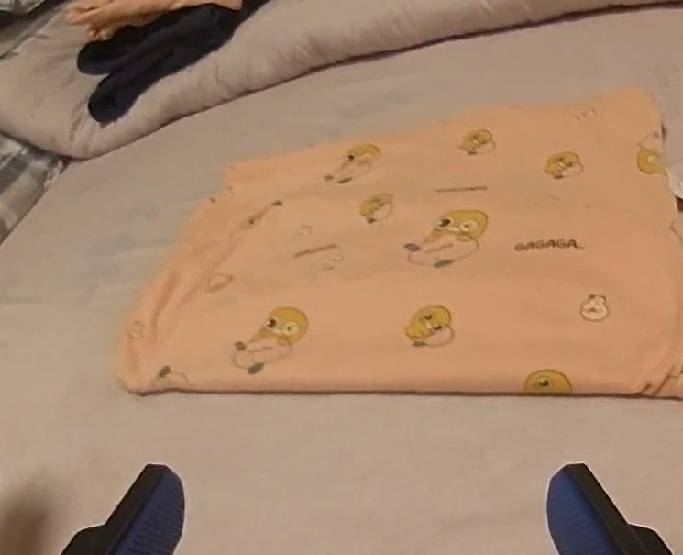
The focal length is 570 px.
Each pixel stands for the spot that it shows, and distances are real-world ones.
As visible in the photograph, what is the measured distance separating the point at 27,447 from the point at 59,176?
0.62 m

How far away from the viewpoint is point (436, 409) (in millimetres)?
236

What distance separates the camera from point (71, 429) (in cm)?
35.0

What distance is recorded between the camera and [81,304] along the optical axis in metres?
0.48

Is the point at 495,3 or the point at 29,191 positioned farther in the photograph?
the point at 29,191

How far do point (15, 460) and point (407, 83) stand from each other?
464 mm

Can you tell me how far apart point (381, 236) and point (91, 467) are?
226mm

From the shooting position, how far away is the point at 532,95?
1.304 ft

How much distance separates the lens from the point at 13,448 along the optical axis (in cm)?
37.1

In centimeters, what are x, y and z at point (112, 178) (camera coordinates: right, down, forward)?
(-30.4, -13.4, 70.1)

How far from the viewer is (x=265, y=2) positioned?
27.52 inches

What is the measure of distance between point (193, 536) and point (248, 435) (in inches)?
2.30

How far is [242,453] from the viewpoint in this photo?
0.866ft

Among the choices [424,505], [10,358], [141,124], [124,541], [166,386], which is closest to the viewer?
[124,541]

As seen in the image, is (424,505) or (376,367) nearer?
(424,505)

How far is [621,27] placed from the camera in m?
0.42

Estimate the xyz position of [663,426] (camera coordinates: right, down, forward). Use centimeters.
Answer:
(12.1, 5.4, 18.4)
